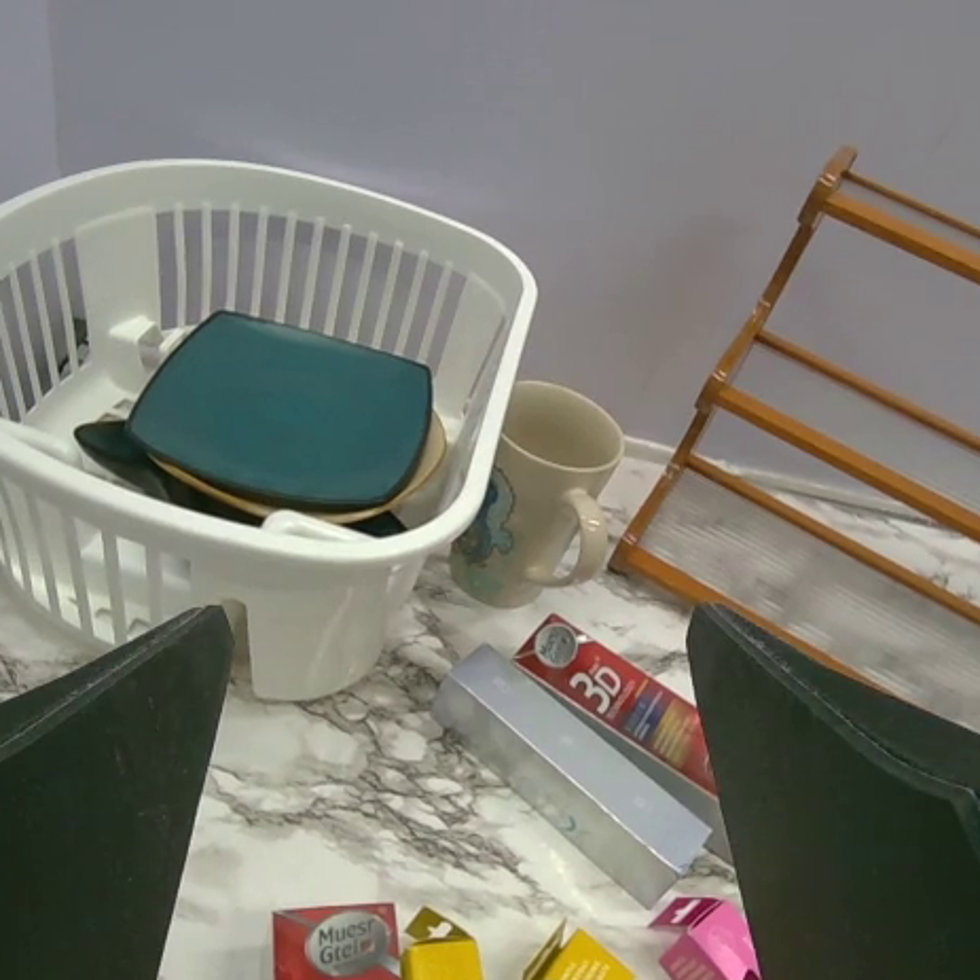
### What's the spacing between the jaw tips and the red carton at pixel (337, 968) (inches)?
11.0

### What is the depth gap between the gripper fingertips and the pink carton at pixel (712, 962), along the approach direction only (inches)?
0.5

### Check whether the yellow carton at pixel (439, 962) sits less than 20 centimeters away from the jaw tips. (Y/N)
N.

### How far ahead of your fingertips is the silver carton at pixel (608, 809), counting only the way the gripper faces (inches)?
3.3

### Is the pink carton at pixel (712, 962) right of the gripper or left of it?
right

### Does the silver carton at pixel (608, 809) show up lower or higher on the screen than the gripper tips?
Lower.

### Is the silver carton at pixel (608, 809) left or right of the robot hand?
right

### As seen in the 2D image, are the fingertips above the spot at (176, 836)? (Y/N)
Y.

